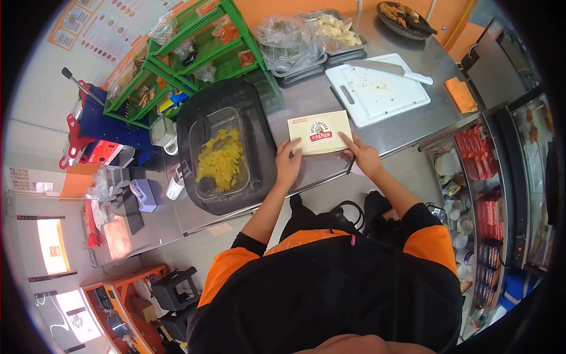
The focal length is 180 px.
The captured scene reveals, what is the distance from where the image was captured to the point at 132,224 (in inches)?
29.28

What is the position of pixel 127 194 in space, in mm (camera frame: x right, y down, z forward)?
(-913, 68, 780)

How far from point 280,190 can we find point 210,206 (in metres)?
0.316

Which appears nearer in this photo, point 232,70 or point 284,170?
point 284,170

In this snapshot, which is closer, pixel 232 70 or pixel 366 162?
pixel 366 162

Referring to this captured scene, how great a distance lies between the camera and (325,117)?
1.621 feet

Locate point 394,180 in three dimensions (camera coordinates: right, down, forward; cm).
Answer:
(28.7, -0.7, 40.8)

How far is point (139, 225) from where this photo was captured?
2.399ft

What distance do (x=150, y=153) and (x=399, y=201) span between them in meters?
1.002

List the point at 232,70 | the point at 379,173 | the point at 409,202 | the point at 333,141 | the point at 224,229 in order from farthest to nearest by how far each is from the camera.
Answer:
the point at 224,229, the point at 232,70, the point at 333,141, the point at 379,173, the point at 409,202

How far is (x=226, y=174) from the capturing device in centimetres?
58.2

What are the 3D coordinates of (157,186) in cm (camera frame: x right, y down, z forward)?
(-65.0, 1.8, 78.0)

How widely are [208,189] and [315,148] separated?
14.14 inches

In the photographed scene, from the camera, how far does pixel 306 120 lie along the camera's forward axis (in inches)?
19.81

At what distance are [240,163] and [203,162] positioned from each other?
0.135 m

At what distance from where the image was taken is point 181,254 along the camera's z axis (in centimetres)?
185.2

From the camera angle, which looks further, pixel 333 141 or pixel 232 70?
pixel 232 70

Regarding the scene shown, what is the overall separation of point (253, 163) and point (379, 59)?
25.27 inches

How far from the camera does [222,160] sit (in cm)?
57.2

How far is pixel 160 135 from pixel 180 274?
172.5 centimetres

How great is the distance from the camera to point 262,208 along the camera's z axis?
1.441ft

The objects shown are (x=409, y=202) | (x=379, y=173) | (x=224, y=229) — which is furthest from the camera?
(x=224, y=229)

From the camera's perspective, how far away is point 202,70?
554 mm
